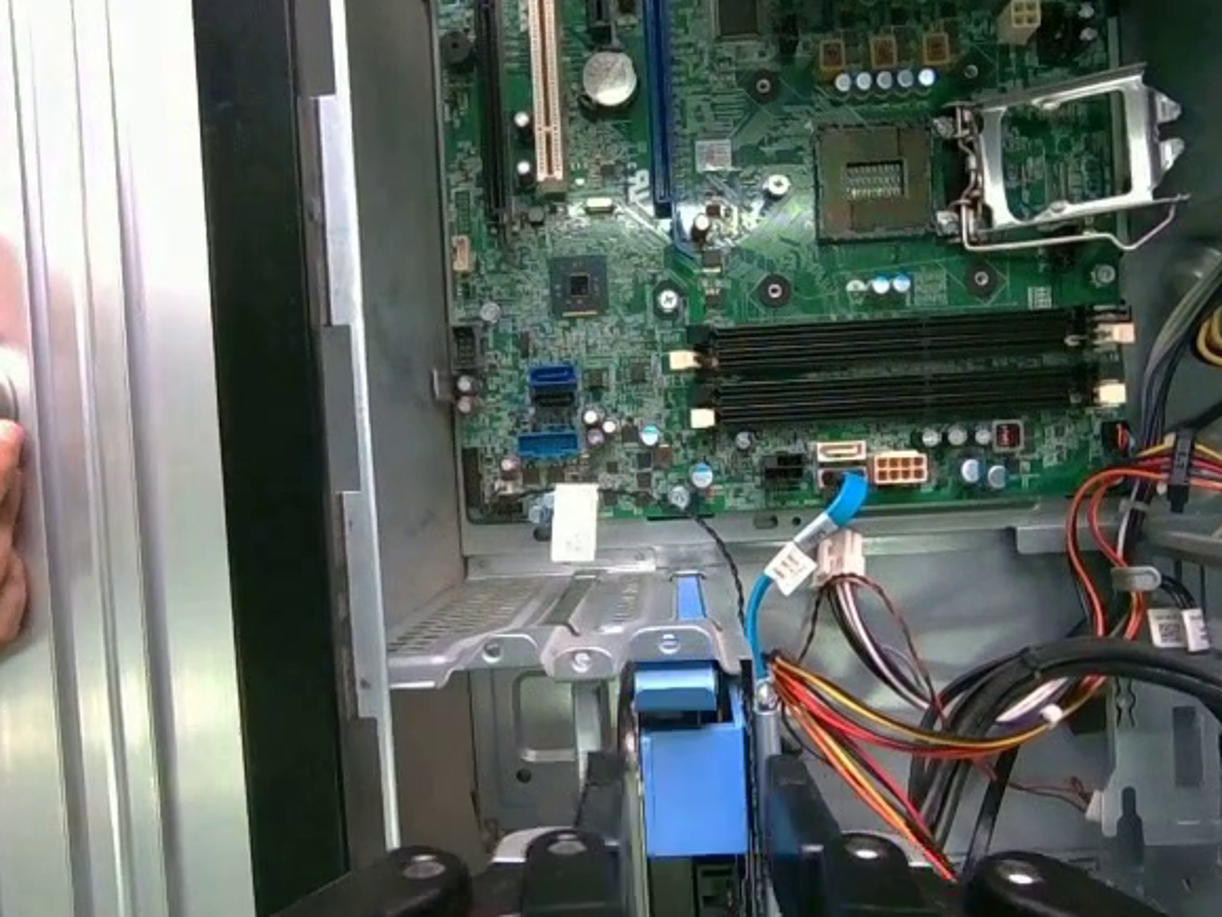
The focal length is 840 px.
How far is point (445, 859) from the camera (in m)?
0.10
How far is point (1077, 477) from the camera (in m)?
0.30
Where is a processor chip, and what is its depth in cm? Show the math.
Pixel: (875, 171)
Edges: (818, 185), (932, 180)
Apparent span = sqrt((932 - 818)^2 + (185 - 180)^2) = 114 px
Physical span: about 4.1 cm
Depth = focal length * physical span / apparent span = 840 * 4.1 / 114 = 30.2 cm
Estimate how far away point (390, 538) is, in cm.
24.1
